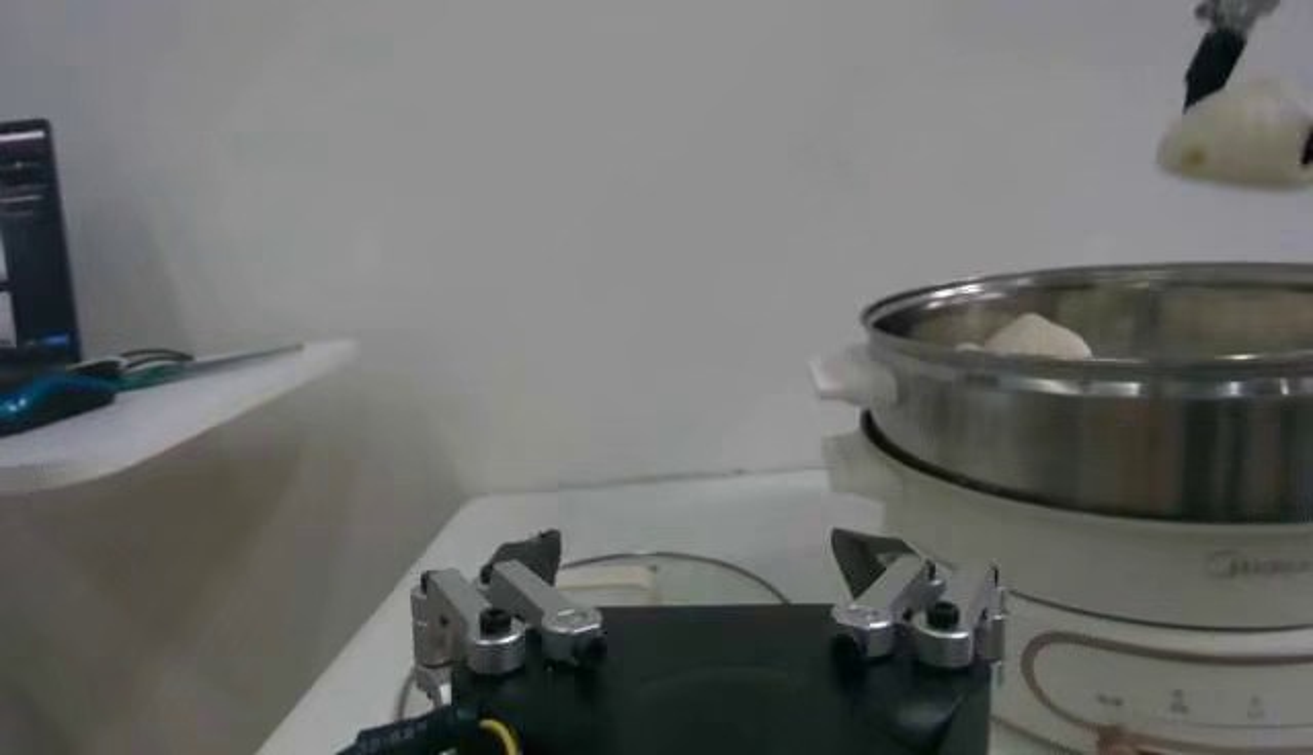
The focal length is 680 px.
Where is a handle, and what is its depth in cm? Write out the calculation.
Pixel: (850, 378)
Endpoints: (811, 376), (893, 376)
Span in pixels = 893 - 811 = 82 px
Physical span ≈ 4.9 cm
Distance = focal length × physical span / span in pixels = 680 × 4.9 / 82 = 40.6 cm
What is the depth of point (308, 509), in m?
0.801
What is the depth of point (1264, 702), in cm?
29.5
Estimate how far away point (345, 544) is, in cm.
81.2
